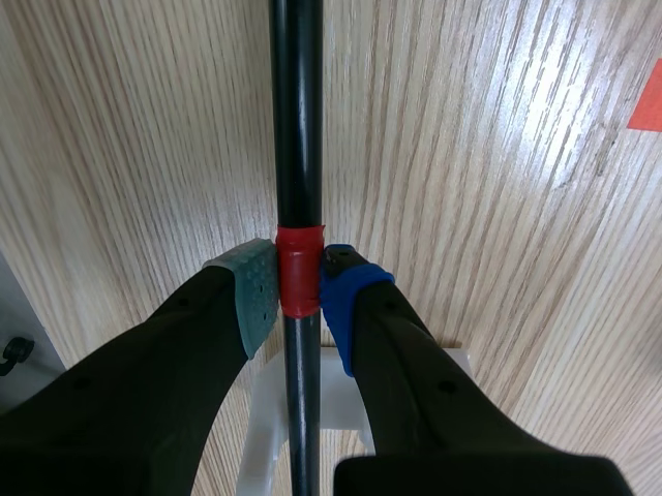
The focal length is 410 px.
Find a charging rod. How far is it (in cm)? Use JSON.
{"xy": [297, 125], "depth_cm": 9.5}
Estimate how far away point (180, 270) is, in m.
0.147
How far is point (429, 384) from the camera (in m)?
0.065
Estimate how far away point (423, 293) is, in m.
0.152
